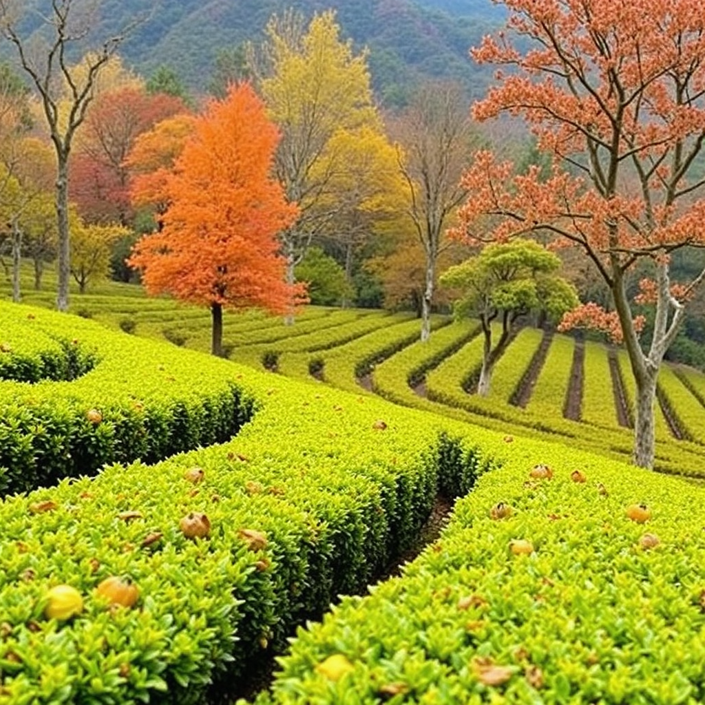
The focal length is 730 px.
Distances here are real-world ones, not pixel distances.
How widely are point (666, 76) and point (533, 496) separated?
9.73 metres

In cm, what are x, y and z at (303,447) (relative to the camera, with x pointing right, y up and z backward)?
(-41, -79, -608)

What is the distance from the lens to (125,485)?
4.41m

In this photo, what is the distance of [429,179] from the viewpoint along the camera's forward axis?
1228 inches

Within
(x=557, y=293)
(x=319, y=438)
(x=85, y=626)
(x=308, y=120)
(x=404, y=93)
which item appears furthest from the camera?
(x=404, y=93)

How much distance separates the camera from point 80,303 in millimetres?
27641

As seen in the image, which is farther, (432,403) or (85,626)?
(432,403)

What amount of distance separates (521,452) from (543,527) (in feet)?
13.2

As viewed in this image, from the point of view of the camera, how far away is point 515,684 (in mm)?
2264

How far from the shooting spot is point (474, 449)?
8.62 metres

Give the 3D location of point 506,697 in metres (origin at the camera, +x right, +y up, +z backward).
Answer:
(0.47, -1.05, -2.21)

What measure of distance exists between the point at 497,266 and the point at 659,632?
19704 millimetres

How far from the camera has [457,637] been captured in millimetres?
2543

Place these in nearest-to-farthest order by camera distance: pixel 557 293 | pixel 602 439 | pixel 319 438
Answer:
pixel 319 438
pixel 602 439
pixel 557 293

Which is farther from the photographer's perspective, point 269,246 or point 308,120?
point 308,120

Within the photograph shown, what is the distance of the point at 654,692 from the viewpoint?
2311 millimetres

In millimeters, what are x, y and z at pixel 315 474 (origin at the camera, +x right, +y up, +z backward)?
(-265, -874, -5215)

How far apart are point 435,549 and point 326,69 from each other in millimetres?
31395

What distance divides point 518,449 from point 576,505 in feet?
10.9

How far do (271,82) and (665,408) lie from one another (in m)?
21.4

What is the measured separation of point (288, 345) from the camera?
2506 centimetres

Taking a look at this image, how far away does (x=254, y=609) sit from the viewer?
354 cm

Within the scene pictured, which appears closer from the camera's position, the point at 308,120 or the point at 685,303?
the point at 685,303
